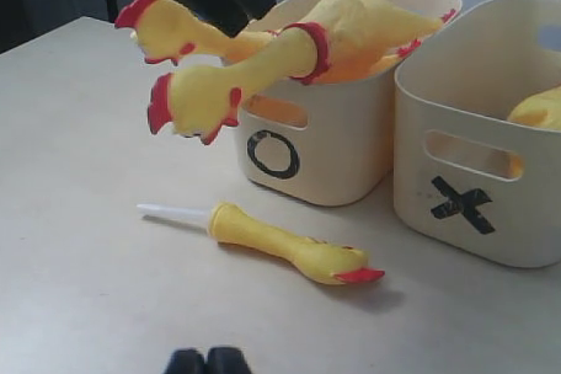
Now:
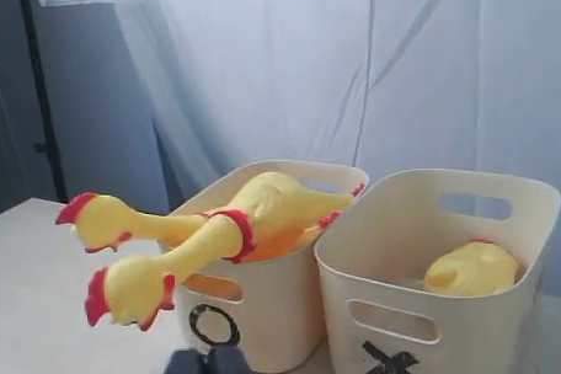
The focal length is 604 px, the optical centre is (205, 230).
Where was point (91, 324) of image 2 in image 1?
[153, 132]
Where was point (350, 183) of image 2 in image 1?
[439, 8]
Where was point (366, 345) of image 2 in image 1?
[436, 180]
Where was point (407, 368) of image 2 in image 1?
[477, 206]
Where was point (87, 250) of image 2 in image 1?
[147, 60]
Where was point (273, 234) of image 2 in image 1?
[350, 55]
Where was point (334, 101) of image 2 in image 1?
out of view
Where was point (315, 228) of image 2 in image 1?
[393, 56]
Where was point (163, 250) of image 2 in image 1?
[227, 65]
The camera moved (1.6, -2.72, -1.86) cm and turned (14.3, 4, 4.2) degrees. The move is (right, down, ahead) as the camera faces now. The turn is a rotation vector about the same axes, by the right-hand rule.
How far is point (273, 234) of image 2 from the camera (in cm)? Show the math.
In image 1: (350, 55)
Lens distortion: small
Without the rotation = (350, 55) rotated by (-14.3, -4, -4.2) degrees = (294, 204)
Disparity in y = 204 - 234 = -30 px
Pixels from centre = 204 - 230 = -26 px
Depth = (focal length * move down - pixels from centre * move ahead) / disparity = (604 * (-2.72) - (-26) * (-1.86)) / (-30) = (-1642.88 - 48.36) / (-30) = -1691.24 / (-30) = 56.4 cm
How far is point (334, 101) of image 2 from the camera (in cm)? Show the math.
In image 1: out of view, so can't triangulate
Depth by eye ~ 89.0 cm
